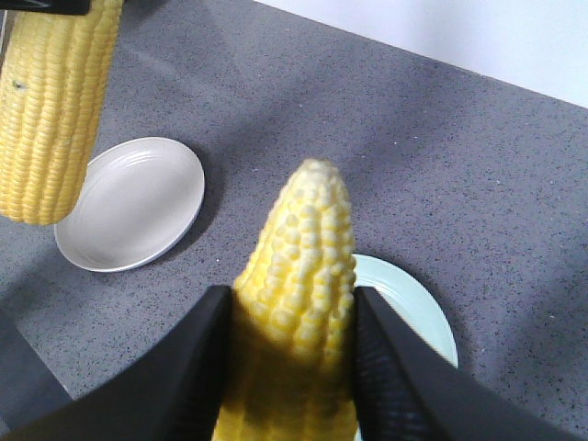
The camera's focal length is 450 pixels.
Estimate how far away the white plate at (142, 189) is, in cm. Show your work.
Real size ≈ 19.8 cm
Edges: (98, 271), (170, 139)
Size in the image = √((170 - 98)² + (271 - 139)²) = 150 px
Depth = focal length × real size / size in the image = 450 × 19.8 / 150 = 59.4 cm
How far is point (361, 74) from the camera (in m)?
0.632
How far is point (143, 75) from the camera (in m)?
0.757
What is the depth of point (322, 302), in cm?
10.3
